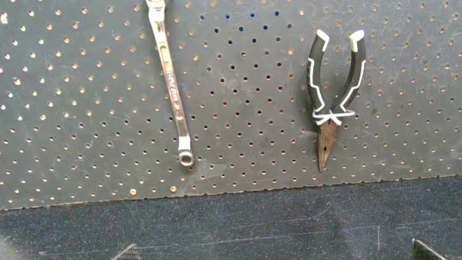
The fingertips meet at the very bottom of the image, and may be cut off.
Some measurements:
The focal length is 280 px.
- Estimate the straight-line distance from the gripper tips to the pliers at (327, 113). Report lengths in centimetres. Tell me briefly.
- roughly 26.1 cm
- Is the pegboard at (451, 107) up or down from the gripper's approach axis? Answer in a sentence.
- Go down.
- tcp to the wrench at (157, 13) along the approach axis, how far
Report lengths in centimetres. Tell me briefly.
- About 22.2 cm, forward only.
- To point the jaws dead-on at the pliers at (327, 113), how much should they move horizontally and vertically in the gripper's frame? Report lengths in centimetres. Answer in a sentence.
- The gripper should go 5.3 cm to the right and 2.9 cm down.
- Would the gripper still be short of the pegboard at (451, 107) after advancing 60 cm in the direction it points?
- nope
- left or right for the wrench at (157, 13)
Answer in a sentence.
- Pretty sure it's left.
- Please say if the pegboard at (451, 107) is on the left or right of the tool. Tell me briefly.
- Right.
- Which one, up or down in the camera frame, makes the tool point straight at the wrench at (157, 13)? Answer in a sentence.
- It's up.
